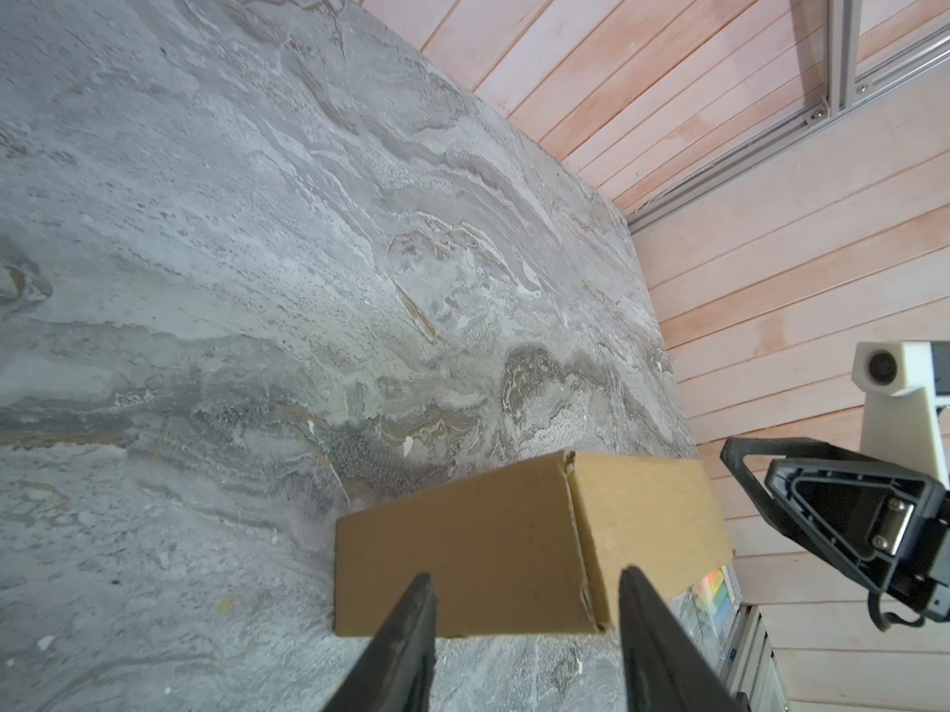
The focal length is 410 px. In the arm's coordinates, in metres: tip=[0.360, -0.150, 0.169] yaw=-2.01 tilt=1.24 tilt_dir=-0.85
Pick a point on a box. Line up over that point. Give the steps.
Box: pixel (492, 551)
Spot straight below the gripper: (265, 614)
Offset right in the image: about 0.025 m
Offset up in the image: about 0.015 m
Image right, in the arm's axes = (cos(yaw), sin(yaw)) = (cos(-2.01), sin(-2.01)) = (-0.425, -0.905)
Image up, in the arm's axes = (-sin(yaw), cos(yaw)) = (0.905, -0.425)
Move = offset right * image right + offset up * image up = 0.025 * (-0.425, -0.905) + 0.015 * (0.905, -0.425) = (0.003, -0.029) m
New position = tip + move = (0.360, -0.150) + (0.003, -0.029) = (0.363, -0.179) m
Distance to move = sqrt(0.003^2 + (-0.029)^2) = 0.029 m
Lined up already (within 0.02 m)? 0.029 >= 0.02, so no
